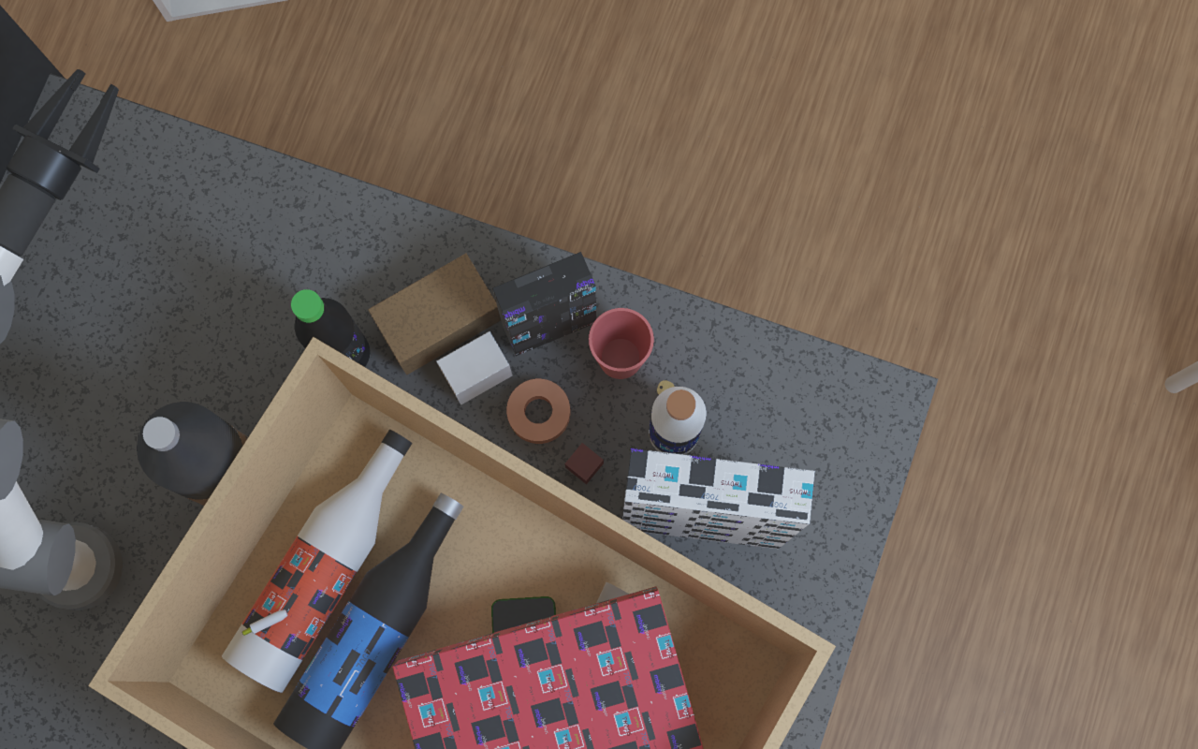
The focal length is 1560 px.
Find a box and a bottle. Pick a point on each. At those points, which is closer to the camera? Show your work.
Box: at (474, 368), depth ≈ 172.3 cm
Bottle: at (187, 449), depth ≈ 149.0 cm
Comparison: 149.0 < 172.3
Closer to the camera: bottle
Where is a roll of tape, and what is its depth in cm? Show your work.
Position in the image: (531, 394)
Opposite edges: (538, 379), (538, 443)
Size in the image = 443 - 379 = 64 px
Real size ≈ 7.2 cm
Depth = focal length × real size / size in the image = 1560 × 7.2 / 64 = 175.5 cm
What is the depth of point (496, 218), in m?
2.582
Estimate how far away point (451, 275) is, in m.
1.741
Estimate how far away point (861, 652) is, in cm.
244.0
